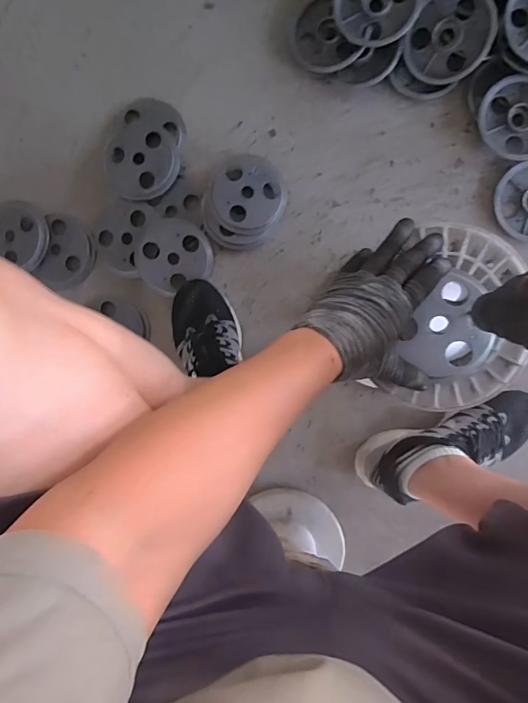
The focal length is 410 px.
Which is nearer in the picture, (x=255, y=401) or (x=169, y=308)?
(x=255, y=401)

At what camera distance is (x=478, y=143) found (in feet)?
2.15

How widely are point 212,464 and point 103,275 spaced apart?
1.741ft

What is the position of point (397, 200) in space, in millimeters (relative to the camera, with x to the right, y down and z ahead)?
(216, -245, 673)

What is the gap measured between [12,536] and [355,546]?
0.68 meters

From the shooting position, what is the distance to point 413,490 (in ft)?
1.89

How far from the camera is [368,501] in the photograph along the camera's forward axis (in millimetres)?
725

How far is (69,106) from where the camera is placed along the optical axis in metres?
0.70

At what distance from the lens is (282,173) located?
678 mm

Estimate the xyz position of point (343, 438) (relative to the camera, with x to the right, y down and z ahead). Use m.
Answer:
(0.134, 0.147, 0.697)

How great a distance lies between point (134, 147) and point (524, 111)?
2.009ft

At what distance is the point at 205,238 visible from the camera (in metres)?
0.67

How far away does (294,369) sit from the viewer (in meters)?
0.33

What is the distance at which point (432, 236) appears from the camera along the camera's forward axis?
1.441ft

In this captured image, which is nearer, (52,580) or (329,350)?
(52,580)

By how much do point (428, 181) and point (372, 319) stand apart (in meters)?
0.40

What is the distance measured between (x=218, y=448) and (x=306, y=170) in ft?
1.82

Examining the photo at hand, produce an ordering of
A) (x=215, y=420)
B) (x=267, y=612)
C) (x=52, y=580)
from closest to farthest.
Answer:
1. (x=52, y=580)
2. (x=215, y=420)
3. (x=267, y=612)

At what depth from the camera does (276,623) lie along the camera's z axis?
1.070ft

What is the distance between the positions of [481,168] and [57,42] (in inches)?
28.70

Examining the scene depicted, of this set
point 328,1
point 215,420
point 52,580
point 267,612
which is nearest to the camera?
point 52,580

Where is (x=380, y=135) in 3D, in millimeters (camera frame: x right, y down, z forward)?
(189, -350, 671)

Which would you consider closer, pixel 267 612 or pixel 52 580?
pixel 52 580
